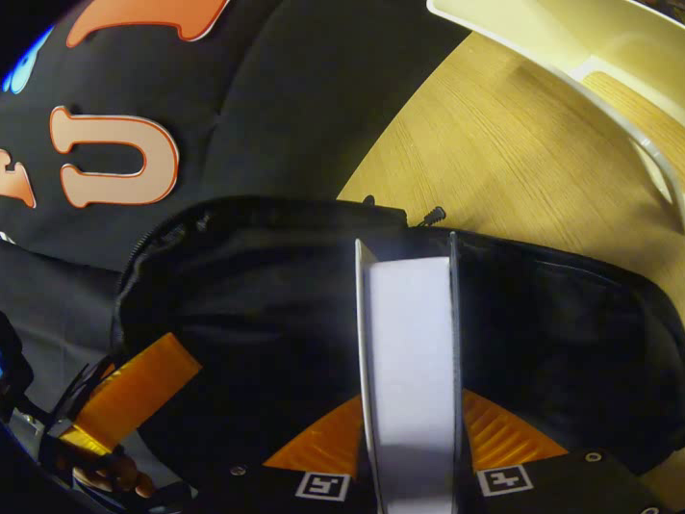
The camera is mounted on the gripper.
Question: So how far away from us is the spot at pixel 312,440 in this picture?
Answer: About 0.100 meters.

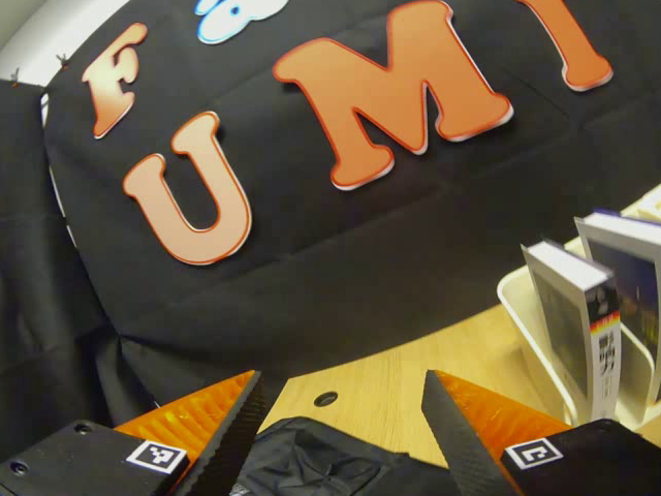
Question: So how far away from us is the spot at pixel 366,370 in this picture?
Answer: About 0.695 meters.

